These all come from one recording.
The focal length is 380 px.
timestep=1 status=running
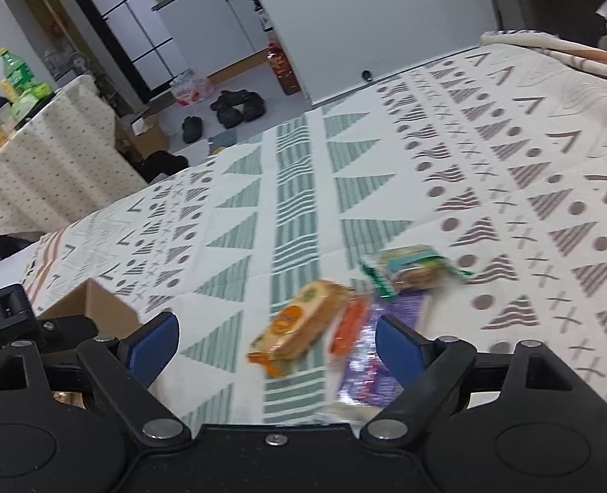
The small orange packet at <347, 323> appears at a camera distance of 0.286 m.
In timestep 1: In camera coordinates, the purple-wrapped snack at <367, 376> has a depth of 0.242 m.
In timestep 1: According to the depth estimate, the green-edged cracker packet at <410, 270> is 0.276 m from the camera.
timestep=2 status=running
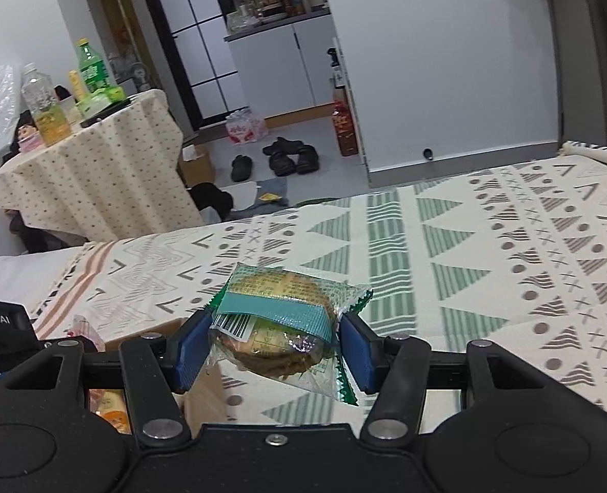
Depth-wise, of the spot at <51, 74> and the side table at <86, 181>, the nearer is the side table at <86, 181>.
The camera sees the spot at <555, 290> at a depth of 0.358 m.
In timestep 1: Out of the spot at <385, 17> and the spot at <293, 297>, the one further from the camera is the spot at <385, 17>.
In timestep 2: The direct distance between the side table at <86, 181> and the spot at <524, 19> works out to 1.608 m.
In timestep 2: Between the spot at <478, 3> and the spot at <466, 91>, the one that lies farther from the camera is the spot at <466, 91>.
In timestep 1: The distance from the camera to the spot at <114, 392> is 0.064 m.
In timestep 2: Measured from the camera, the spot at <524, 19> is 1.115 m away.
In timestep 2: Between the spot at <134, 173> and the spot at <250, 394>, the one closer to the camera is the spot at <250, 394>.
